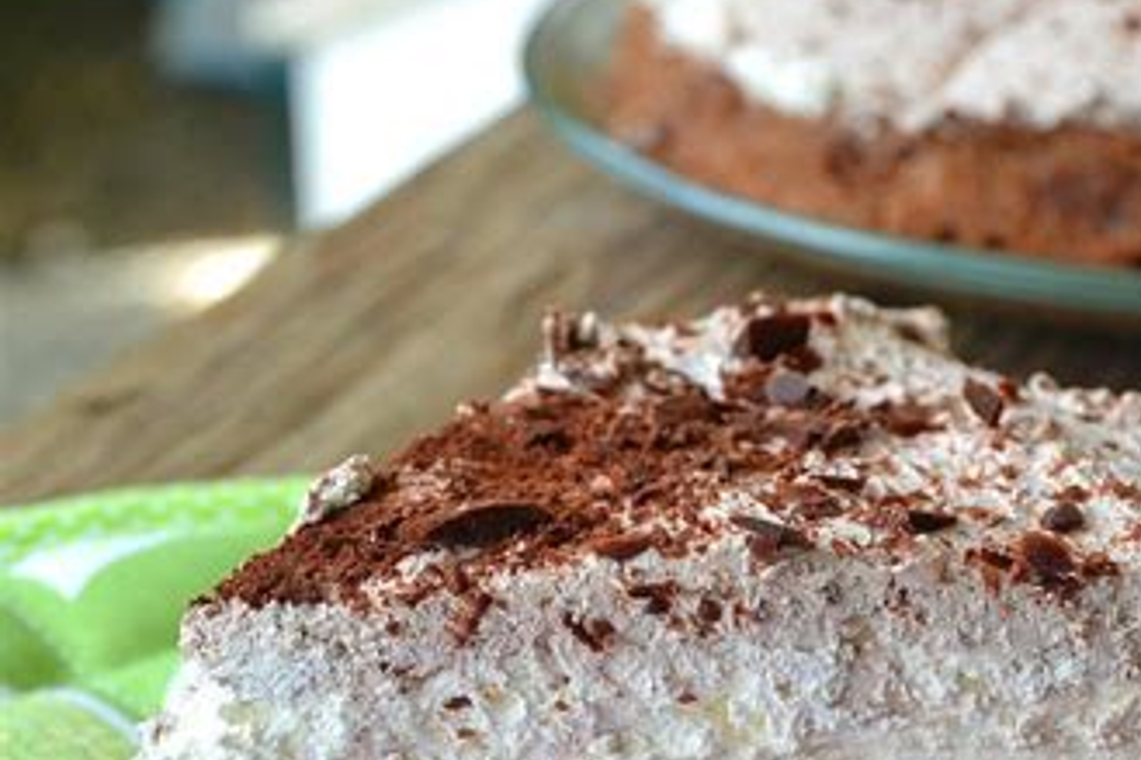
### Let me know the length of the chocolate shaving seen at <487, 525>. In m, please.
0.011

